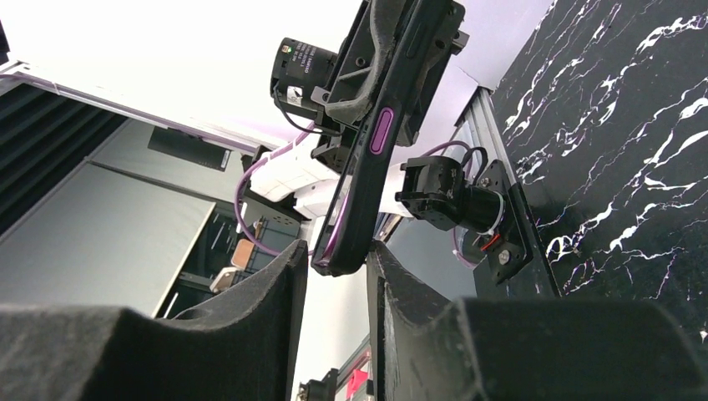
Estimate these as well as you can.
Which one is less deep in the scene, the point at (184, 233) or the case at (376, 141)?
[1] the point at (184, 233) [2] the case at (376, 141)
Answer: 2
Which of the point at (89, 131) and the point at (609, 126) is the camera farther from?
[1] the point at (89, 131) [2] the point at (609, 126)
Answer: 1
Which is the closer of the two, the point at (127, 78) or the point at (82, 301)?
[1] the point at (127, 78) [2] the point at (82, 301)
Answer: 1
Distance between the point at (127, 78) and the case at (376, 141) please
[1] 1.3 feet [2] 0.9 feet [3] 1.9 feet [4] 2.7 feet
Answer: 4
Between the point at (82, 301) and the point at (654, 327), what's the distance?
[1] 46.1 feet [2] 97.9 feet [3] 10.2 feet [4] 21.7 feet
Answer: 3
Can you measure the point at (609, 126) to the point at (184, 233)?
[1] 22.1 feet [2] 48.1 feet [3] 10.1 feet
Answer: 3
distance camera the point at (65, 189)
[1] 9.4 feet [2] 5.2 feet [3] 17.0 feet
Answer: 1
